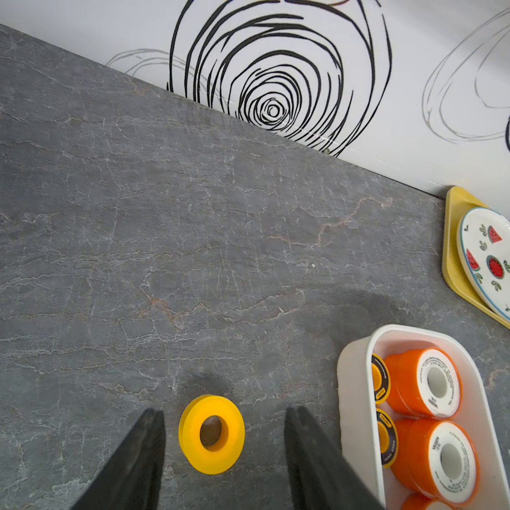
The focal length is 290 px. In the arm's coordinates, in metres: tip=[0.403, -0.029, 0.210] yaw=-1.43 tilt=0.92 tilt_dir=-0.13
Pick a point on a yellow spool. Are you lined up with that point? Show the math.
Yellow spool: pixel (214, 459)
Spot straight below the gripper: (153, 399)
Offset right in the image ≈ 0.053 m
Offset up in the image ≈ -0.044 m
Image right, in the arm's axes = (cos(yaw), sin(yaw)) = (cos(-1.43), sin(-1.43)) = (0.140, -0.990)
Image up, in the arm's axes = (-sin(yaw), cos(yaw)) = (0.990, 0.140)
Move = offset right × image right + offset up × image up = 0.053 × (0.140, -0.990) + (-0.044) × (0.990, 0.140) = (-0.036, -0.059) m
Goal = tip + move = (0.403, -0.029) + (-0.036, -0.059) = (0.367, -0.088) m
Length of the move = √((-0.036)² + (-0.059)²) = 0.069 m
Lined up (within 0.02 m)? 0.069 ≥ 0.02, so no
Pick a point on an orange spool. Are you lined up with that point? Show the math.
Orange spool: pixel (426, 392)
Spot straight below the gripper: (153, 399)
Offset right in the image ≈ 0.292 m
Offset up in the image ≈ 0.005 m
Image right, in the arm's axes = (cos(yaw), sin(yaw)) = (cos(-1.43), sin(-1.43)) = (0.140, -0.990)
Image up, in the arm's axes = (-sin(yaw), cos(yaw)) = (0.990, 0.140)
Move = offset right × image right + offset up × image up = 0.292 × (0.140, -0.990) + 0.005 × (0.990, 0.140) = (0.046, -0.288) m
Goal = tip + move = (0.403, -0.029) + (0.046, -0.288) = (0.449, -0.317) m
Length of the move = √(0.046² + (-0.288)²) = 0.292 m
Lined up (within 0.02 m)? 0.292 ≥ 0.02, so no
